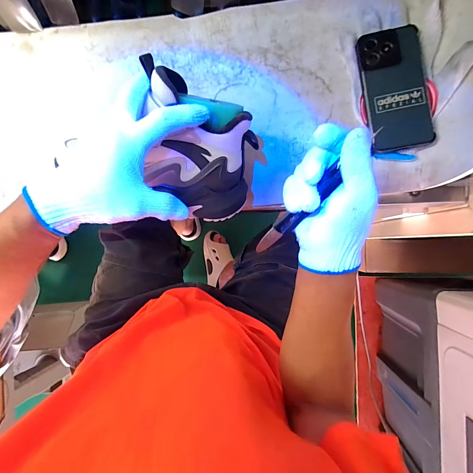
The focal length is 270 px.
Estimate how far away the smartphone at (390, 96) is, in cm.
37.1
